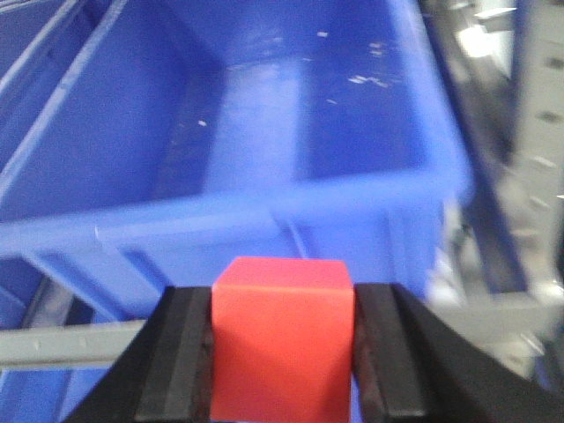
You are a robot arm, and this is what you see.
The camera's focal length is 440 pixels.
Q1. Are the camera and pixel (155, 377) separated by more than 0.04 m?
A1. yes

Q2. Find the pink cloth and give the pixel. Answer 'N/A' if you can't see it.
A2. N/A

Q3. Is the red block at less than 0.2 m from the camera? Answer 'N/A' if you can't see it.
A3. yes

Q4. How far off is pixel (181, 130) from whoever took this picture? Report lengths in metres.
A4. 0.639 m

